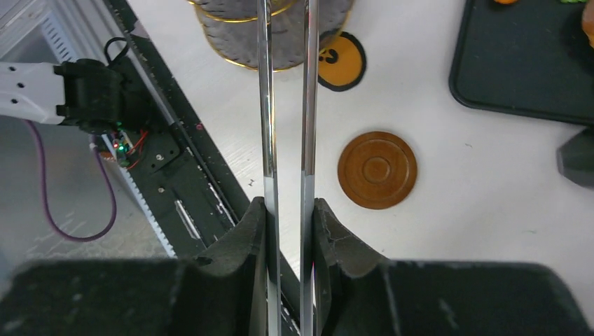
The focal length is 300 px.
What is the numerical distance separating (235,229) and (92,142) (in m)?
0.536

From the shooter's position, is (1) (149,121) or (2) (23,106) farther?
(1) (149,121)

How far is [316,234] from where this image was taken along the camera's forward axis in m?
0.110

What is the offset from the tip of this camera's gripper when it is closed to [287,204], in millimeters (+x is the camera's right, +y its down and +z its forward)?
(-10, 36, 308)

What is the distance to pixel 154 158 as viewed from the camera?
1.607 ft

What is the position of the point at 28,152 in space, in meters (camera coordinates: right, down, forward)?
(-0.491, -0.030, 0.552)

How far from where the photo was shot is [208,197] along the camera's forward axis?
48.1 centimetres

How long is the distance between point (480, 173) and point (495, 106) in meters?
0.091

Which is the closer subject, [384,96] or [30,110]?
[30,110]

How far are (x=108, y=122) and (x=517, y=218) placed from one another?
0.554m

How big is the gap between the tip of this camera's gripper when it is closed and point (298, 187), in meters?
0.305

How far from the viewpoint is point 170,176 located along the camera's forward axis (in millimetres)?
491

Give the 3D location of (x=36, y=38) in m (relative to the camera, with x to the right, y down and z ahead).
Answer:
(-0.467, -0.237, 0.543)

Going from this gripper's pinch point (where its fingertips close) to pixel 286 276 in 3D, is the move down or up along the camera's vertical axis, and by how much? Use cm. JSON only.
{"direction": "down", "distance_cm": 14.7}

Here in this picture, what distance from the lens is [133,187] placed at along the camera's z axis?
0.506m

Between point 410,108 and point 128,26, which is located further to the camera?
point 128,26

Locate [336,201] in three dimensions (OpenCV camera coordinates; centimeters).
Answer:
(6.0, 4.8, 44.3)

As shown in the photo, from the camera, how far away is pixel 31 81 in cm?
33.1

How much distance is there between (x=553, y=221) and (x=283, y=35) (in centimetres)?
42.1

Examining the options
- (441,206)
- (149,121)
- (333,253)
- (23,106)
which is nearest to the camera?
(333,253)

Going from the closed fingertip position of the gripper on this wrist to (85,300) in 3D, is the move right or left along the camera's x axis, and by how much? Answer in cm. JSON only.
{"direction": "left", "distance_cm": 2.0}

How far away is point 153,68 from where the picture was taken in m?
0.504

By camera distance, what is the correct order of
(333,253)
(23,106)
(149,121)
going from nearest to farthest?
(333,253)
(23,106)
(149,121)

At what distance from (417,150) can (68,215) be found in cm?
59.3

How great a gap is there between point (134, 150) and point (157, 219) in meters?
0.120

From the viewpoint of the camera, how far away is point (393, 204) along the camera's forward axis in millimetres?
418

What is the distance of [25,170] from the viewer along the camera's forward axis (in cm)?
55.3
